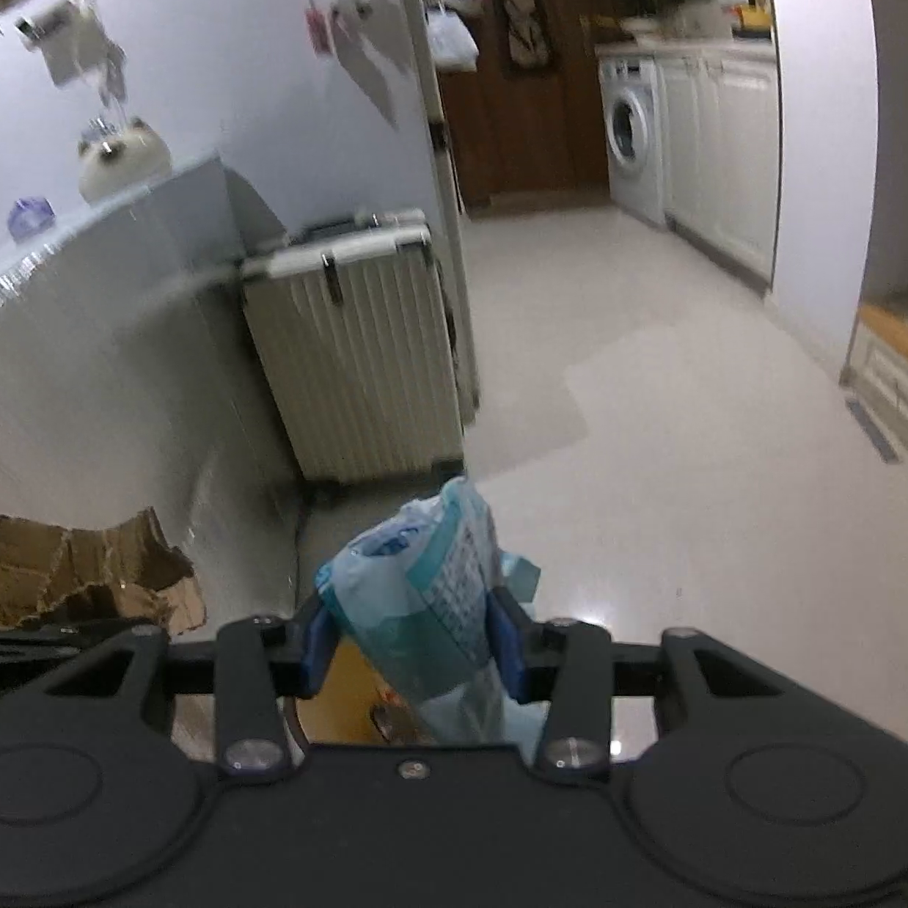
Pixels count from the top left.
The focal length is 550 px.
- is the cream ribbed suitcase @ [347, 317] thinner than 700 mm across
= Yes.
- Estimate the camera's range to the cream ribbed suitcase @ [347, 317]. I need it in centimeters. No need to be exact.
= 91
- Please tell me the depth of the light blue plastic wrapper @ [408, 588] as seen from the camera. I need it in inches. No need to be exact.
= 4
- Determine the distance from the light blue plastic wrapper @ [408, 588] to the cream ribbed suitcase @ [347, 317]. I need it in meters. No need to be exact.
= 0.86
